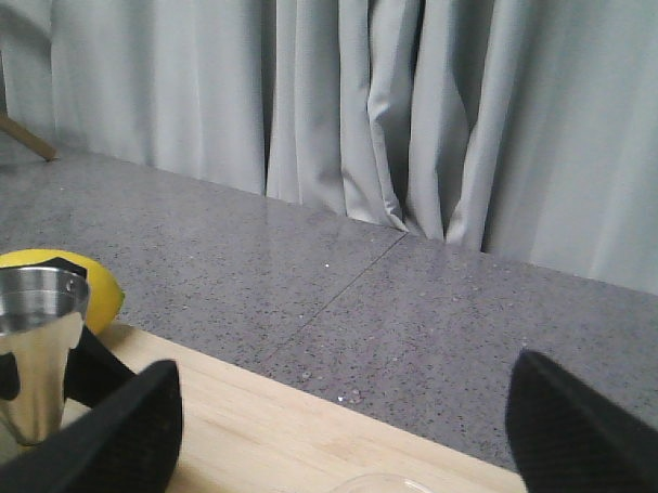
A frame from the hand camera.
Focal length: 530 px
1. If I slice the image with a vertical cut through the gripper, which piece, right or left, would contain the lemon near (106,297)?
Left.
2. To drag the jigger near (44,300) away from the centre of the photo, which way should it be pulled, right or left?
Left.
3. In photo terms, if a rope tied to the jigger near (44,300) is pulled rightwards, does the jigger near (44,300) move toward the centre or away from the centre?
Toward the centre.
